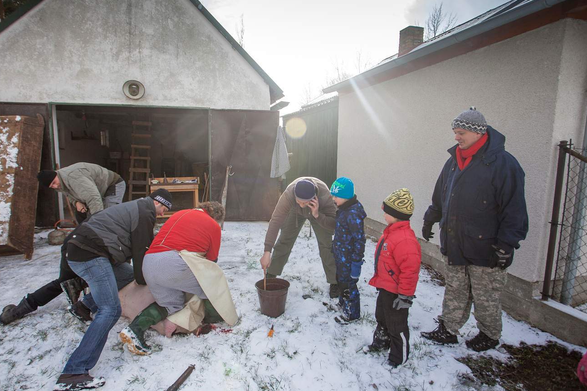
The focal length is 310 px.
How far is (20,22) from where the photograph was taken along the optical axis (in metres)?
5.99

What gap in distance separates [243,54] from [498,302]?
6.97 m

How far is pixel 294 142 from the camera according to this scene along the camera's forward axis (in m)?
11.2

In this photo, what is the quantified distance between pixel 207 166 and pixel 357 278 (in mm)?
8525

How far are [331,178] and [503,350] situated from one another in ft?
19.7

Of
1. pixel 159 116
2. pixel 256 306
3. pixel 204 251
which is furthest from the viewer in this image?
pixel 159 116

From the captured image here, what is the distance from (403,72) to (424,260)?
314cm

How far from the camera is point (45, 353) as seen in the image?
2611mm

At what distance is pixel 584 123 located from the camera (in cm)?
315

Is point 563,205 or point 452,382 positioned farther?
point 563,205

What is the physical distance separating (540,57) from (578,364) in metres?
2.80

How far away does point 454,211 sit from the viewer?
2784 mm

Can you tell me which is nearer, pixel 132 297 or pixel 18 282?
pixel 132 297

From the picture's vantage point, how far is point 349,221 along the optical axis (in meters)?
3.16

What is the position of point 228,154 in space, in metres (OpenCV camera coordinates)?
(-1.63, -1.01, 7.47)

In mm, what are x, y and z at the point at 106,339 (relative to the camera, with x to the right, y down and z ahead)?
(-1499, 1145, 2359)

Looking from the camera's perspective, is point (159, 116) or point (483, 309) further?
point (159, 116)

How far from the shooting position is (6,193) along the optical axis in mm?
5096

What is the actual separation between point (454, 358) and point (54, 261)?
5.74 metres

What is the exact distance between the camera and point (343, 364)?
8.69 ft

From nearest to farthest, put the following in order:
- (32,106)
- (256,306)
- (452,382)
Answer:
(452,382), (256,306), (32,106)

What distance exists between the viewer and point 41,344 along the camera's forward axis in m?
2.72

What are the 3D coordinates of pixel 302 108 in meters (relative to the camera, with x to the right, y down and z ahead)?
(0.30, -3.20, 11.23)
